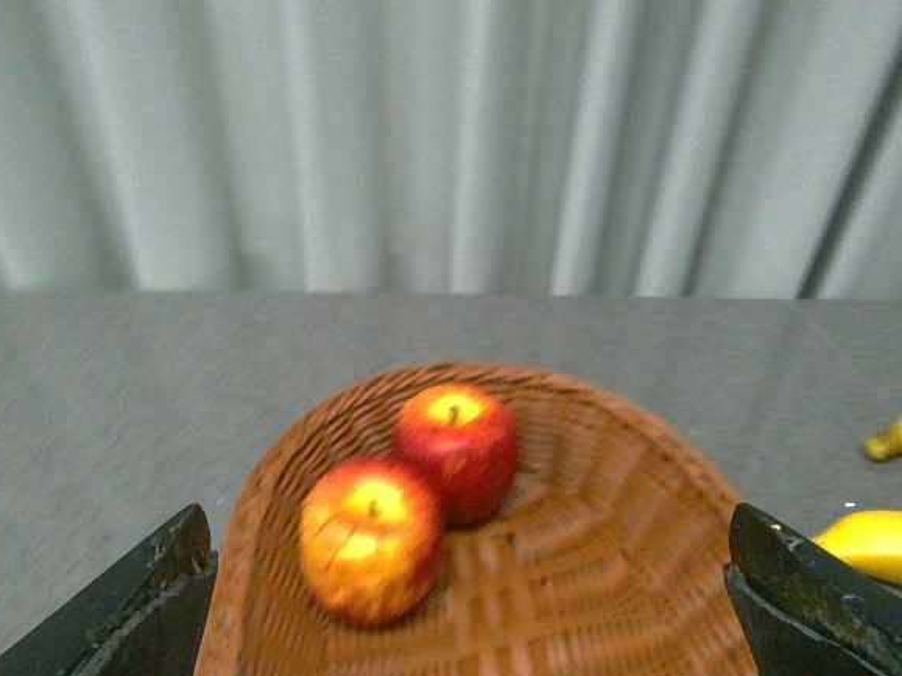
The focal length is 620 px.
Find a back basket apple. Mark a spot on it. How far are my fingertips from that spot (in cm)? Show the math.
Where the fingertips would meet: pixel (457, 514), depth ~ 10.2 cm
Back basket apple: pixel (457, 450), depth ~ 30.8 cm
Forward = object depth - fingertip depth = 30.8 - 10.2 = 20.6 cm
Right of the fingertips ~ 1.8 cm
Down from the fingertips ~ 1.2 cm
Total distance = sqrt(forward**2 + right**2 + down**2) = sqrt(20.6**2 + 1.8**2 + 1.2**2) = 20.7 cm
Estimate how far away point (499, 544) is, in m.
0.34
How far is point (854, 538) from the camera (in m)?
0.33
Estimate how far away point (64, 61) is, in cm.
53.4
